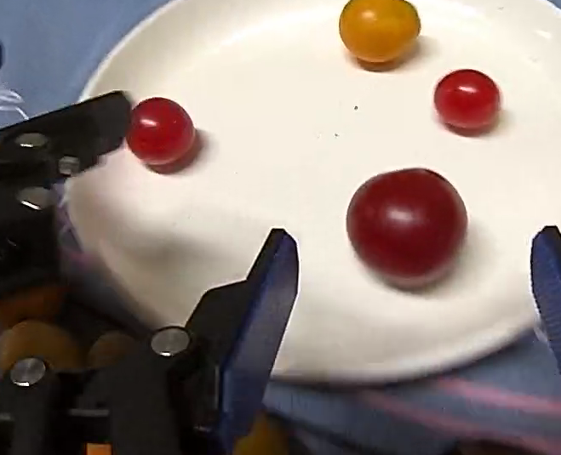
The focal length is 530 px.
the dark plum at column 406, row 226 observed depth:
16.1 centimetres.
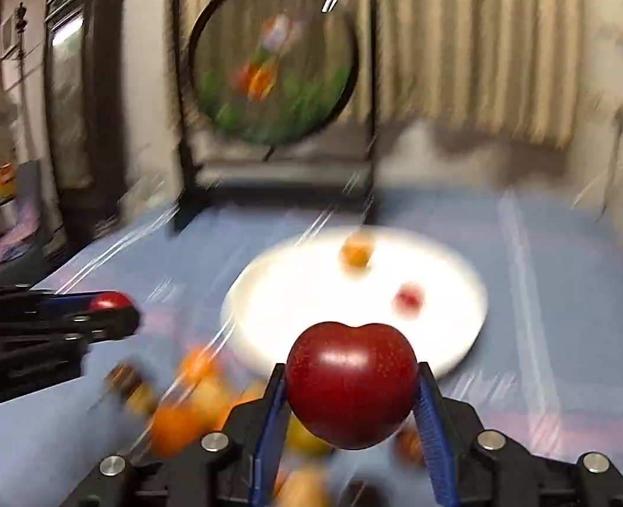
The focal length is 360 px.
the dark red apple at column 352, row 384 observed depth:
9.2 centimetres.
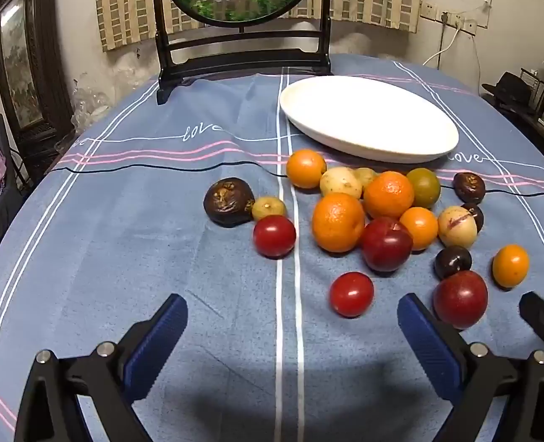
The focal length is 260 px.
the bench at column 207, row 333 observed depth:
15.6 centimetres.
